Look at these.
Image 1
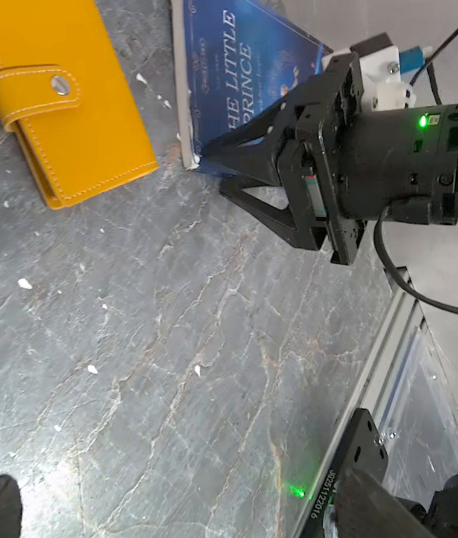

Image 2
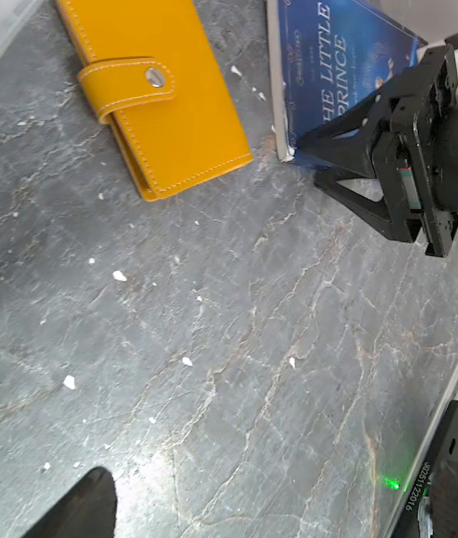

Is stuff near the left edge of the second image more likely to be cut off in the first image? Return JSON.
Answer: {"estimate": "yes"}
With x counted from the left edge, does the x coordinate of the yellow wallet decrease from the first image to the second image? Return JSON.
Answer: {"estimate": "no"}
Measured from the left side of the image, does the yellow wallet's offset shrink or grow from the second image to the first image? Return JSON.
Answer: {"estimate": "shrink"}
